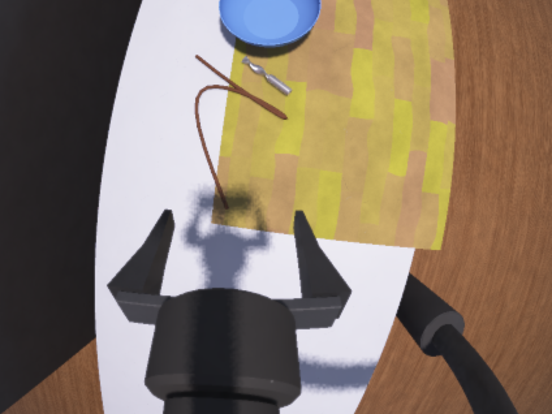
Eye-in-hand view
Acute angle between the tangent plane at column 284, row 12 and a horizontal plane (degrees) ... 0°
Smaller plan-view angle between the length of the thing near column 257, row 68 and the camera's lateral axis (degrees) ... 40°
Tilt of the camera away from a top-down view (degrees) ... 6°
